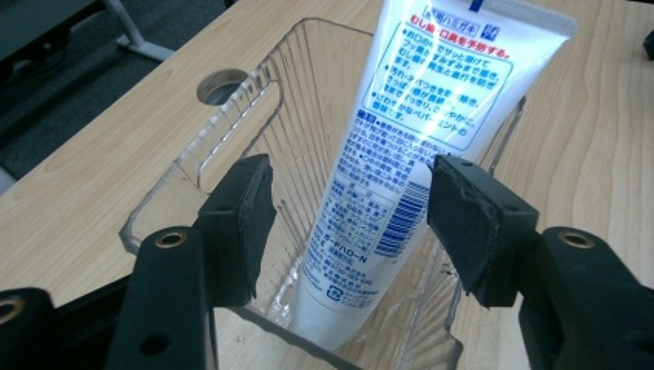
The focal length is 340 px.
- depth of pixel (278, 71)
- 5 inches
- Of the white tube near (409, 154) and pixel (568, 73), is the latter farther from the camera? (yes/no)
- yes
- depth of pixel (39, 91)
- 54 inches
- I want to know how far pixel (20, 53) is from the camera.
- 57 inches
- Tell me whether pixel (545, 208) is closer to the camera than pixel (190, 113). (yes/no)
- yes
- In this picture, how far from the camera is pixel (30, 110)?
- 52 inches
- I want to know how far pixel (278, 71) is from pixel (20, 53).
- 76 inches
